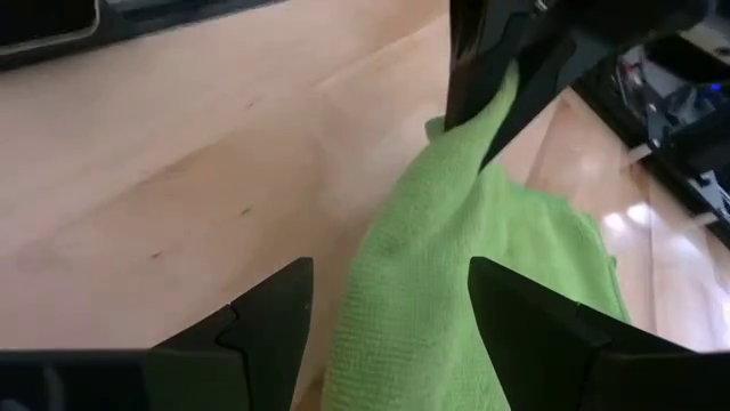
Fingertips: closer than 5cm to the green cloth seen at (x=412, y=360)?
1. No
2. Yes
2
